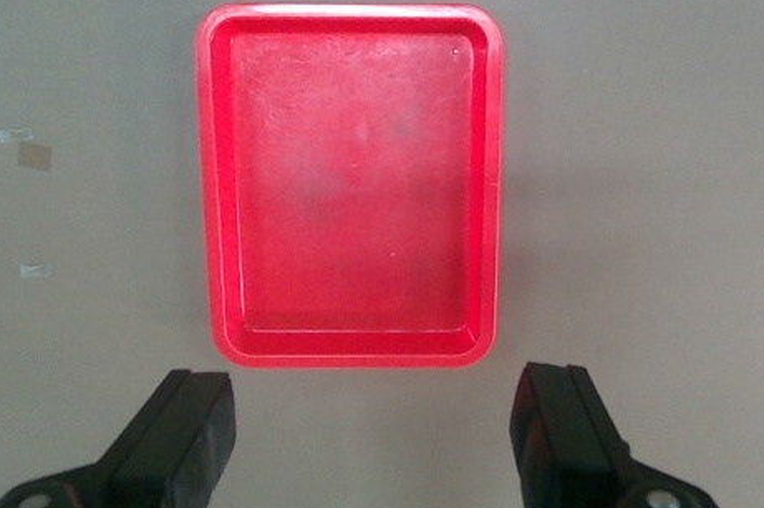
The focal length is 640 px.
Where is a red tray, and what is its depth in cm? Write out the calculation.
Position in the image: (352, 116)
Endpoints: (348, 5), (348, 364)
Apparent size = 364 - 5 = 359 px
Physical size: about 32.9 cm
Depth = focal length * physical size / apparent size = 640 * 32.9 / 359 = 58.7 cm
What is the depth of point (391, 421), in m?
0.647
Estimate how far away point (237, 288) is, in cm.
61.0
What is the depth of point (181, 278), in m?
0.617
